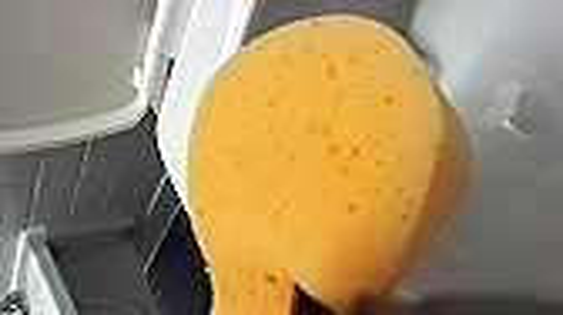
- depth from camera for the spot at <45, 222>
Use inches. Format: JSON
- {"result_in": 27.7}
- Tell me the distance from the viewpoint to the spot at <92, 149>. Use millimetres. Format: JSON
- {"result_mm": 652}
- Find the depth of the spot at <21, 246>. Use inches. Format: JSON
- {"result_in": 27.4}
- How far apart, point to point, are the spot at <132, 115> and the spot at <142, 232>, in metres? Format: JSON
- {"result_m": 0.815}
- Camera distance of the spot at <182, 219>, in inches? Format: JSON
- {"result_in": 40.0}
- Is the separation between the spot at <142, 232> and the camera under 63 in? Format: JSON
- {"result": true}
